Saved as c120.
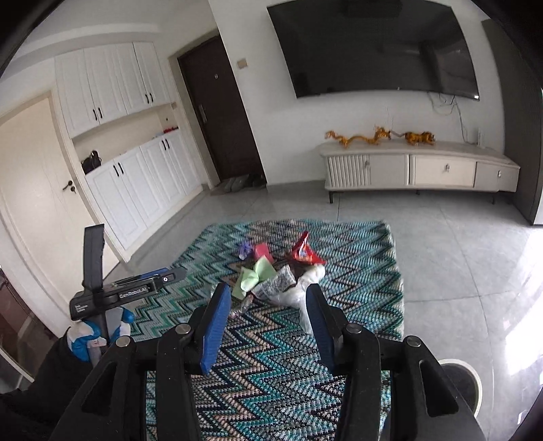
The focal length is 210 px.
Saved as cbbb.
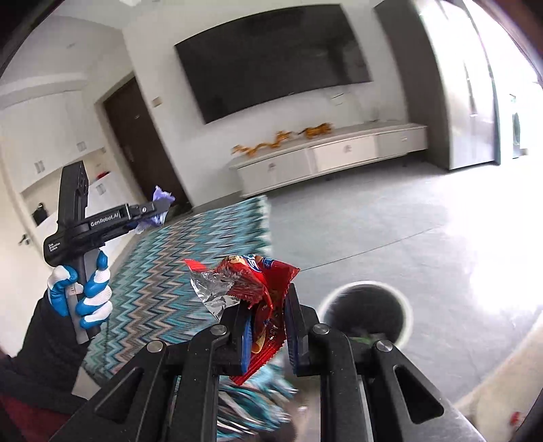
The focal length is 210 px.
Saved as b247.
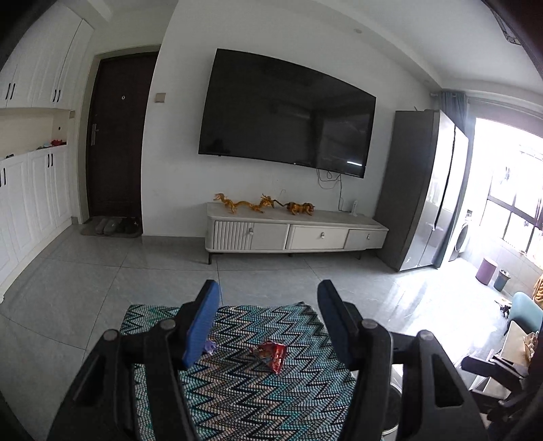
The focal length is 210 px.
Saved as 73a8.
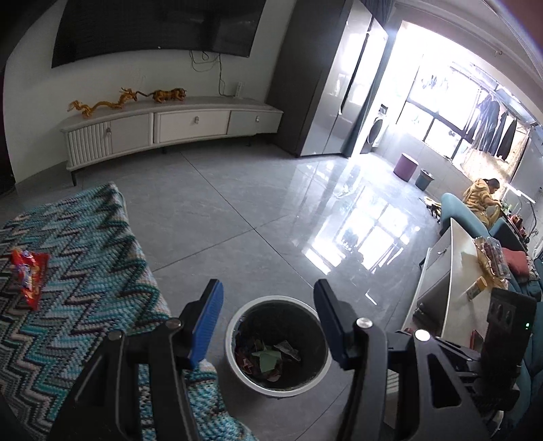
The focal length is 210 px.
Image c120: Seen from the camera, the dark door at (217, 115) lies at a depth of 225 centimetres.
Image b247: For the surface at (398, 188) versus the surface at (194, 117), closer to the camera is the surface at (194, 117).
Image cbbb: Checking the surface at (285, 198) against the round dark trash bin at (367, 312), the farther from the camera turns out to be the surface at (285, 198).
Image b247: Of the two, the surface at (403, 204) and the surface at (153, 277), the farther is the surface at (403, 204).
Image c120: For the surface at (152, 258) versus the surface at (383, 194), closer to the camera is the surface at (383, 194).
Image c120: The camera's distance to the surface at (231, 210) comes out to 194 centimetres.
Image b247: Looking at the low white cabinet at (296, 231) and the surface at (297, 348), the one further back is the low white cabinet at (296, 231).
